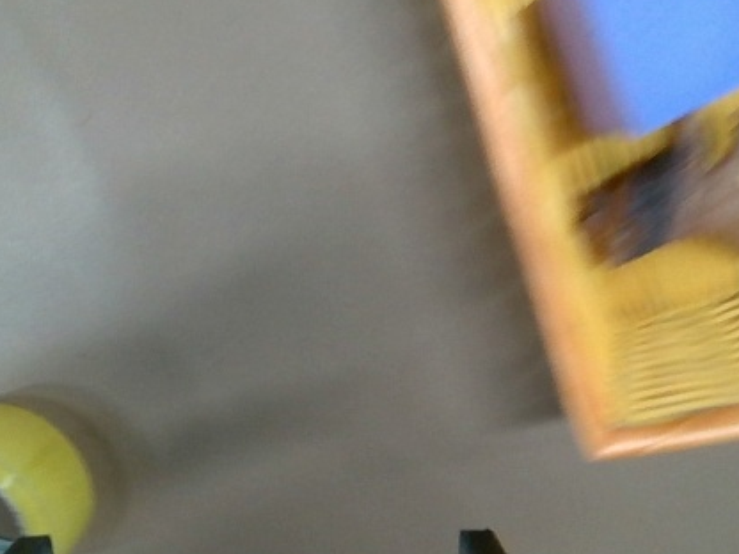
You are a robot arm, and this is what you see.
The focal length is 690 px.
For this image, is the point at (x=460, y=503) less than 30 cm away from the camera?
No
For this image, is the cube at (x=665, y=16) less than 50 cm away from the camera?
Yes
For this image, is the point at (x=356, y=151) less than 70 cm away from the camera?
Yes
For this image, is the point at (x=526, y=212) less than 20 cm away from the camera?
No
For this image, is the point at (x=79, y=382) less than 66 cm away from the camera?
Yes
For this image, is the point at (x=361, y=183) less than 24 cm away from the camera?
No
